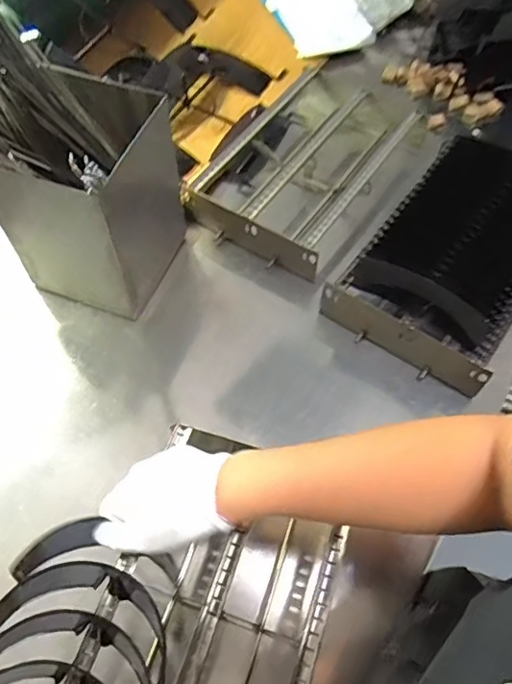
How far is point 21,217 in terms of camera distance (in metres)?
0.592

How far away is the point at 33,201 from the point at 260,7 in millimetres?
688

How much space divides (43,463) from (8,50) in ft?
1.306

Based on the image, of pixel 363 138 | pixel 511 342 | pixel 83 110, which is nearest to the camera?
pixel 83 110

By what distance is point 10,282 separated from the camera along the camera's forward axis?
0.735 m

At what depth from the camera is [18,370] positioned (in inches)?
25.59

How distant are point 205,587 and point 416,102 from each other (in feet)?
2.695

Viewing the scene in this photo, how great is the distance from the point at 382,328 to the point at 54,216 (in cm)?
38.4

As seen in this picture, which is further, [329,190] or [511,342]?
[511,342]

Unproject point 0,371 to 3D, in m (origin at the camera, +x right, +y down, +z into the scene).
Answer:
(-0.313, 0.038, 0.654)

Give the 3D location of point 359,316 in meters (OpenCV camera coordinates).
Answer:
(0.122, -0.028, 0.651)

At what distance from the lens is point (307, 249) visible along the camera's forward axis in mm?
672

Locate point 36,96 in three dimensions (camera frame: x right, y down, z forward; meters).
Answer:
(-0.210, -0.230, 0.537)

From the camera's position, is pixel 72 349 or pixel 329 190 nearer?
pixel 72 349

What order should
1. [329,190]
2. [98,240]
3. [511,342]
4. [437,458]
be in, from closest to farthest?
[437,458], [98,240], [329,190], [511,342]

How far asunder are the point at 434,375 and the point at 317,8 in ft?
2.346

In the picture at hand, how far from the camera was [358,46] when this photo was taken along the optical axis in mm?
995

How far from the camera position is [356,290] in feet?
2.067

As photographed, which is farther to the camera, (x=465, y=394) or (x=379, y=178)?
(x=379, y=178)

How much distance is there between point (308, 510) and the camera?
15.56 inches

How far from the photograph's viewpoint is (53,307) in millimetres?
693

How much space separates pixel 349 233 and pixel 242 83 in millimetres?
334

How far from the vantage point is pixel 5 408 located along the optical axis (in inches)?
24.39
